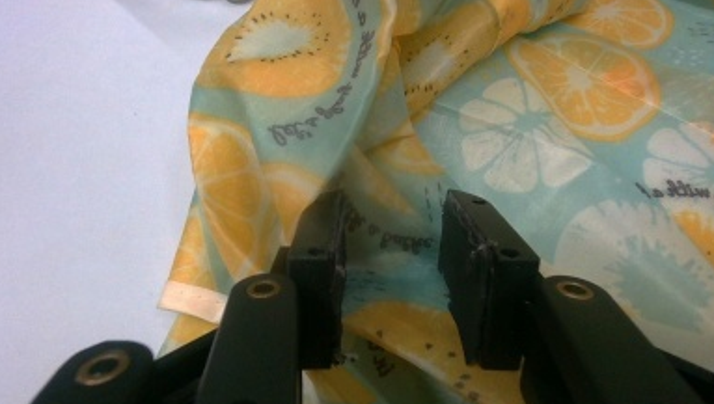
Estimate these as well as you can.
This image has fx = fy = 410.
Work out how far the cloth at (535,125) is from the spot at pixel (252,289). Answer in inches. 3.7
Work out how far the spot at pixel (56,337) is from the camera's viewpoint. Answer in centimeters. 10.5
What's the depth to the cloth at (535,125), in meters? 0.118
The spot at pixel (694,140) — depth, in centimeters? 12.6
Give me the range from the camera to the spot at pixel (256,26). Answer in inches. 3.8
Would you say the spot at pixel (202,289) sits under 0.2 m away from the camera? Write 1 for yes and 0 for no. 1
